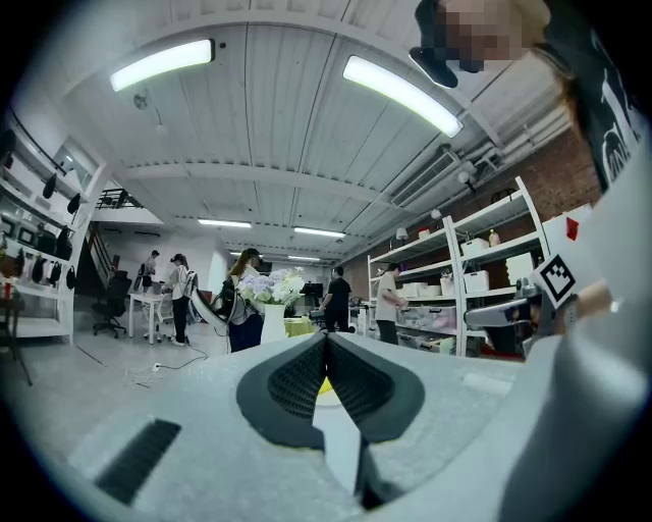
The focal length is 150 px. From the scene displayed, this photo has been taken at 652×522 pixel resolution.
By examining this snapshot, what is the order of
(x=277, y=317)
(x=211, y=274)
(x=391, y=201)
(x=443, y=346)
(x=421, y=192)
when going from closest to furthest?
(x=277, y=317), (x=443, y=346), (x=421, y=192), (x=391, y=201), (x=211, y=274)

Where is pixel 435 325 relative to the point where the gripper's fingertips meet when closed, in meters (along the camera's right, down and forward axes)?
(1.390, 0.813, 1.533)

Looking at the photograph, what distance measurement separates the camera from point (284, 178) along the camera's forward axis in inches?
86.64

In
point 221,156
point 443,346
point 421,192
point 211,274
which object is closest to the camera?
point 443,346

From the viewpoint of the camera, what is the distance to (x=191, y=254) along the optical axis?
13.338 ft

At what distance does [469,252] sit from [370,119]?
191.2cm

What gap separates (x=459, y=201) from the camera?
6.652ft

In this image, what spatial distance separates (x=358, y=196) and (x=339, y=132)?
1.143 metres

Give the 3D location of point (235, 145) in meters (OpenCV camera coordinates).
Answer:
(-1.244, -1.554, 1.650)

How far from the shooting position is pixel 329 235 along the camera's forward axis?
3677 millimetres

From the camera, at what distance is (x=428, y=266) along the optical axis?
1940 mm

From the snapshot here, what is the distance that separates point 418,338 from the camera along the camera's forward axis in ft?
5.657

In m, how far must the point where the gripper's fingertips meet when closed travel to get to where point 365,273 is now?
4.833

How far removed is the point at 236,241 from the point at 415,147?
216.99 inches

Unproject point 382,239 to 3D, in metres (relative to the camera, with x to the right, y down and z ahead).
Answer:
(1.587, -0.548, 4.199)

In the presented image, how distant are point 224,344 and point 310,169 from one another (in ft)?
11.800

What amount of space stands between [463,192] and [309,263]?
4.993 metres

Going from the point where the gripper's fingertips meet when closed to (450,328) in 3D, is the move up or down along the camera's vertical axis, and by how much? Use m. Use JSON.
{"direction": "down", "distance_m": 0.797}

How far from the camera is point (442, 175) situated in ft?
5.908

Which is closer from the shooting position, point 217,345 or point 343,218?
point 217,345

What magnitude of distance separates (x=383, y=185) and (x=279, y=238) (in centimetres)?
343.3

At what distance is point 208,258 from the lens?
4.260 metres

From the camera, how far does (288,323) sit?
2.111 meters

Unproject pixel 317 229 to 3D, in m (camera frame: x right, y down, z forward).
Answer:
(-0.213, -0.662, 3.522)

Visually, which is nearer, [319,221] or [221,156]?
[221,156]

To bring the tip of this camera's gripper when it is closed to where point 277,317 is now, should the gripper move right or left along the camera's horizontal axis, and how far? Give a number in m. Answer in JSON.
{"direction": "left", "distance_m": 0.176}

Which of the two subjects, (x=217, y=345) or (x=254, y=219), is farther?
(x=254, y=219)
